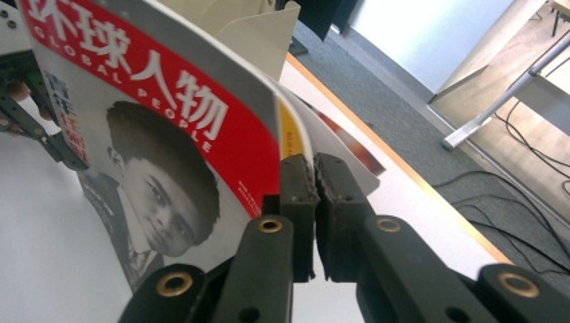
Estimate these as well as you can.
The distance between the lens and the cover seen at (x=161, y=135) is 16.7 centimeters.
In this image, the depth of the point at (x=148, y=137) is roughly 17.4 centimeters.
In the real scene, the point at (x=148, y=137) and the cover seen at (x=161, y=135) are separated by 1.2 centimeters, point to point.
